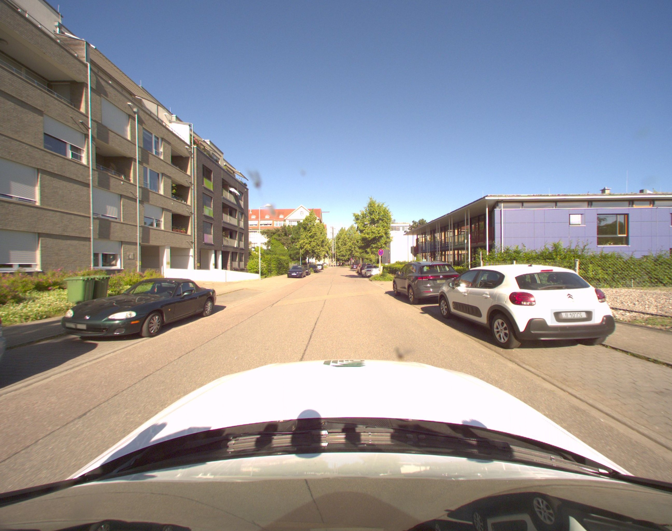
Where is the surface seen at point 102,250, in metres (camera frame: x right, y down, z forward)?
(-14.79, -0.84, 15.62)

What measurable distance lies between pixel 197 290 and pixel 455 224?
34.3 meters

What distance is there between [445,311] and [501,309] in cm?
250

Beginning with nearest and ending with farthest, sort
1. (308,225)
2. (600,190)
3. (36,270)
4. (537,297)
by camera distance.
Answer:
1. (537,297)
2. (36,270)
3. (600,190)
4. (308,225)

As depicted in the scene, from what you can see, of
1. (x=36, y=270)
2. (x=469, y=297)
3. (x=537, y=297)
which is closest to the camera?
(x=537, y=297)

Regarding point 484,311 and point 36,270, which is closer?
point 484,311

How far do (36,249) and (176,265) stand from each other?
1248 cm

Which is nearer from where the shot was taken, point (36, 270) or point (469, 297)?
point (469, 297)

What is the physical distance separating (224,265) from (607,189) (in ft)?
138

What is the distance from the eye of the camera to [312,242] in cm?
3764

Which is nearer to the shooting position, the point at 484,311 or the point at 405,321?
the point at 484,311

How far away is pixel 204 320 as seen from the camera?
289 inches

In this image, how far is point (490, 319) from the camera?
5010 mm

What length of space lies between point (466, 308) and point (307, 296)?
7904mm

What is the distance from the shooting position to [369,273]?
2752cm

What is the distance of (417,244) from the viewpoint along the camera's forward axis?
48.3 metres

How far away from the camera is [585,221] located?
71.7 ft

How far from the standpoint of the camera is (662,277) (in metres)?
12.2

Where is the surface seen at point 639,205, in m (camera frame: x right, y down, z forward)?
(26.12, -5.01, 21.95)

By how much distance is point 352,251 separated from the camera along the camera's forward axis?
79929 millimetres

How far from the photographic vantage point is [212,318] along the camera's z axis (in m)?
7.65

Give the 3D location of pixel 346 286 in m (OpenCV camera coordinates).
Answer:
(0.43, 1.57, 18.11)

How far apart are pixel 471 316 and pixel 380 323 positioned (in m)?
2.13
